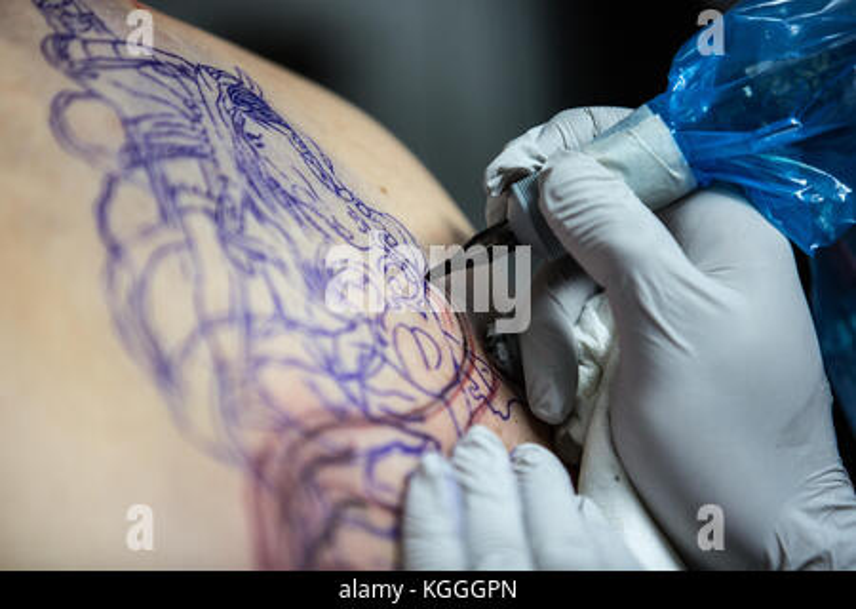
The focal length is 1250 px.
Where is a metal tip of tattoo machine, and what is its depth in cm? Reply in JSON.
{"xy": [476, 240], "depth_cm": 40.4}
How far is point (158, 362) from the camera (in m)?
0.323
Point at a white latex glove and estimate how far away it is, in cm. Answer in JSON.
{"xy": [503, 512], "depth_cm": 34.2}
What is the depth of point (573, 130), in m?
0.427
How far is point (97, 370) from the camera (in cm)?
31.7
